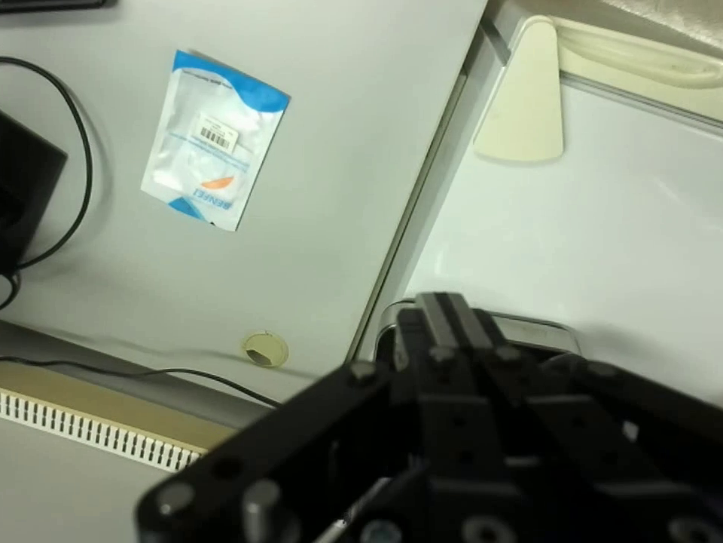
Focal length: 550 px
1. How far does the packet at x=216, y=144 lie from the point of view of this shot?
Its depth is about 68.3cm.
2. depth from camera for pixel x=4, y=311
87.1cm.
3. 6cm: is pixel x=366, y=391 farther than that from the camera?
yes
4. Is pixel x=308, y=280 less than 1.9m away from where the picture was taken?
yes
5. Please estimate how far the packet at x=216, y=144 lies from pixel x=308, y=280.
It's about 21.9cm.
